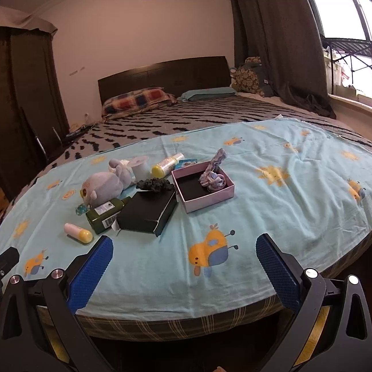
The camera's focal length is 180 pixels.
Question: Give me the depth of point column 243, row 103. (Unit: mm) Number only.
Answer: 1170

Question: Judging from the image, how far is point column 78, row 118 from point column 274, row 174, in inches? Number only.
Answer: 87.0

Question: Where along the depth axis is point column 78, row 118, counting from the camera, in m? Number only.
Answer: 1.738

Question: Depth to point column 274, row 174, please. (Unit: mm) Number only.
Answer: 282

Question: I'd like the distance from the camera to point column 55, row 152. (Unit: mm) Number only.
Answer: 1289

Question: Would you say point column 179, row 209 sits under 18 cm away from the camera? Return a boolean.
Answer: False

